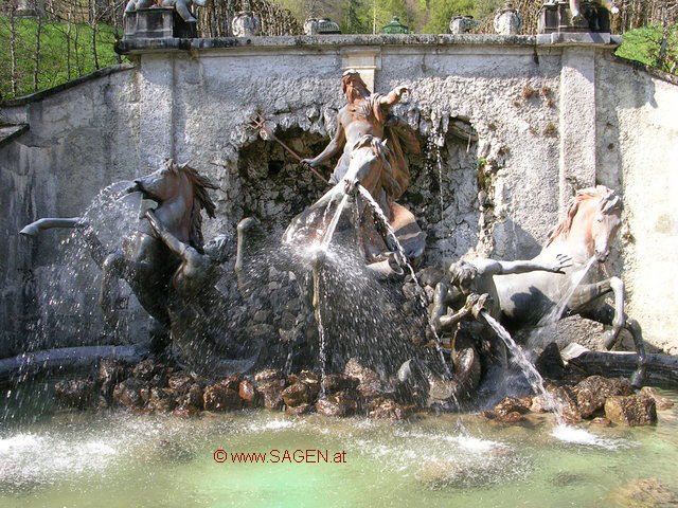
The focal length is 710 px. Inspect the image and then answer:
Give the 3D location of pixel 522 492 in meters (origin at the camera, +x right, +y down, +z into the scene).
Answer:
(0.88, 1.15, 3.42)

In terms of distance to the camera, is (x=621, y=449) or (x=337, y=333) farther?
(x=337, y=333)

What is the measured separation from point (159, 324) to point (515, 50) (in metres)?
4.70

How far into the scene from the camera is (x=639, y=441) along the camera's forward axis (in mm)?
4215

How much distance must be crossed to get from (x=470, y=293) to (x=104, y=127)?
4.56 metres

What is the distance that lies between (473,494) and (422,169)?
526cm

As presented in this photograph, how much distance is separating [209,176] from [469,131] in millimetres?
2848

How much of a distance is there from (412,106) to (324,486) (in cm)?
495

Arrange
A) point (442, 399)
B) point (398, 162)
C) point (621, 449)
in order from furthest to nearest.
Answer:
point (398, 162), point (442, 399), point (621, 449)

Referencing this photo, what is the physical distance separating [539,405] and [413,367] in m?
0.89

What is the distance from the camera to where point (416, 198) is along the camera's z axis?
8.24 metres

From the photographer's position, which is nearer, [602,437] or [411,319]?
[602,437]

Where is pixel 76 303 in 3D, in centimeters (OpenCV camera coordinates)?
(-270, 51, 733)

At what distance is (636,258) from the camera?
7344 millimetres

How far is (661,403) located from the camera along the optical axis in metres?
5.03

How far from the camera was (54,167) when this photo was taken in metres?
7.31

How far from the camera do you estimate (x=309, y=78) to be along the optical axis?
7.58 meters

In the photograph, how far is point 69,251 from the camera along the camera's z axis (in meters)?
7.34

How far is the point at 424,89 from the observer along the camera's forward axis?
298 inches

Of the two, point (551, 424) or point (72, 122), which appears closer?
point (551, 424)

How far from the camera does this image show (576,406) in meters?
4.69

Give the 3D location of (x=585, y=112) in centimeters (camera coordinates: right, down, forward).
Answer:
(257, -147, 743)

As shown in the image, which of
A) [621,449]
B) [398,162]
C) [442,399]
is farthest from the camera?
[398,162]
